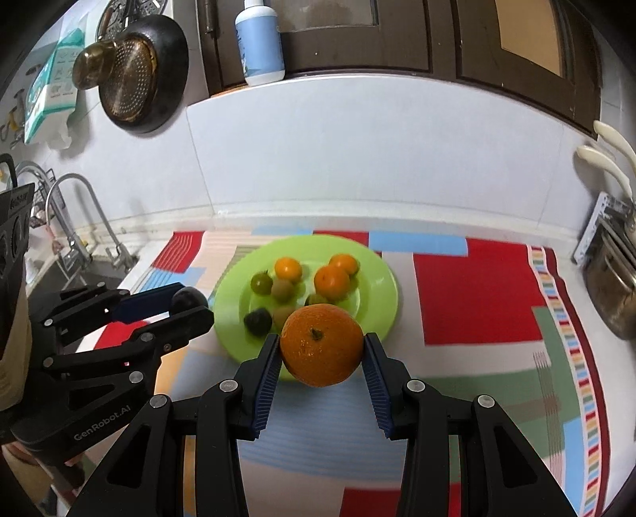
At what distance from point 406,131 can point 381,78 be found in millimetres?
78

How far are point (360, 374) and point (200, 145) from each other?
39.0 cm

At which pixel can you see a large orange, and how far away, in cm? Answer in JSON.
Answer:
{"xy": [322, 344], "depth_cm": 10.0}

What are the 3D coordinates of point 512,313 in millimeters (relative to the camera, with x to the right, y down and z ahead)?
(247, 51, 243)

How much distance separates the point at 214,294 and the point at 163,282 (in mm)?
115

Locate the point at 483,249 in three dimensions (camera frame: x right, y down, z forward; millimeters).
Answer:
(249, -37, 317)

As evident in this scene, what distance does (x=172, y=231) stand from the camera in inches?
16.93

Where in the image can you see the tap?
[102,214]

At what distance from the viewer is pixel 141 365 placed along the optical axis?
0.08 metres

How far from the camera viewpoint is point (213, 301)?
0.31 meters

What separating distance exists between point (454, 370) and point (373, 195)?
257 millimetres

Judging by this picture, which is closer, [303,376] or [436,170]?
[303,376]

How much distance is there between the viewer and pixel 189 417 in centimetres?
6.3

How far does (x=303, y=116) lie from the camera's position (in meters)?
0.27

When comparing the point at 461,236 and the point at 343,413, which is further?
the point at 461,236

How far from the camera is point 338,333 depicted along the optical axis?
0.339 feet

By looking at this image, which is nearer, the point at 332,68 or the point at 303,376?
the point at 303,376

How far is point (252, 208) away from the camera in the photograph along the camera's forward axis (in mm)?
388

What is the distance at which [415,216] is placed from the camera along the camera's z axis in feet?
1.11
